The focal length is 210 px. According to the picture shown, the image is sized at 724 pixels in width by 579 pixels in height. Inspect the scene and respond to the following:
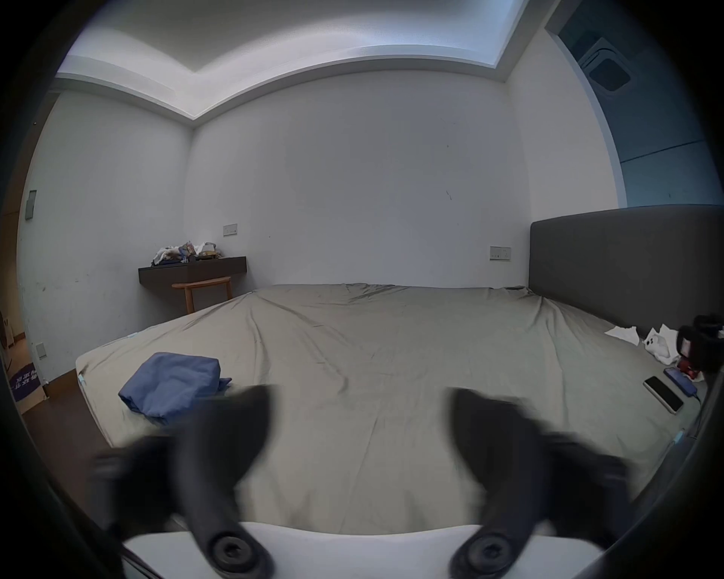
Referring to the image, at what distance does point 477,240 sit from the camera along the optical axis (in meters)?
1.350

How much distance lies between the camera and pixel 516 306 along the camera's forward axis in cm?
88.8

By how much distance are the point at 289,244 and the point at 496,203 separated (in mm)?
1582

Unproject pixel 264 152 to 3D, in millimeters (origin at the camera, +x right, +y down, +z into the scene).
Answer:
(-841, -1186, 1464)

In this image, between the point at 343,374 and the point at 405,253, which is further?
the point at 405,253

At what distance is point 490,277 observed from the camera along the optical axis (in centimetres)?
137.3

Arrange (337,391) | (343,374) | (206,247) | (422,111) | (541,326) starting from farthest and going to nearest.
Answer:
(206,247), (422,111), (541,326), (343,374), (337,391)

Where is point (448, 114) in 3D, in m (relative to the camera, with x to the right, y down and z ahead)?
(0.659, -1.352, 1.197)

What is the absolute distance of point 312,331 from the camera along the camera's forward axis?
67.2 centimetres

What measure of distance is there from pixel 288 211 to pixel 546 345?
5.661 ft

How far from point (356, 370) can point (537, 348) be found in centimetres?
51.5

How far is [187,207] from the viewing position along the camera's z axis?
166.8cm

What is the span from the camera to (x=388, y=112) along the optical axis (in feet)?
4.165

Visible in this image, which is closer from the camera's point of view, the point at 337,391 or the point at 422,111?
the point at 337,391

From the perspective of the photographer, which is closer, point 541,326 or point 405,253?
point 541,326

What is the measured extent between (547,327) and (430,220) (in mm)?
1032

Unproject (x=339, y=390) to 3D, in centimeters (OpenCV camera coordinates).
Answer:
(-4.4, 18.8, 37.3)

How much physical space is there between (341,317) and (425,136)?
1.424 m

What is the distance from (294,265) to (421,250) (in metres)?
0.951

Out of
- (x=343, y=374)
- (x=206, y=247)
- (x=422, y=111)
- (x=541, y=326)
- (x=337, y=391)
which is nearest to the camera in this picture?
(x=337, y=391)

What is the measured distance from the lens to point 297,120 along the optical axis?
1.378m

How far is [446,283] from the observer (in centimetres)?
143.7

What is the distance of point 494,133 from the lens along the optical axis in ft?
3.805
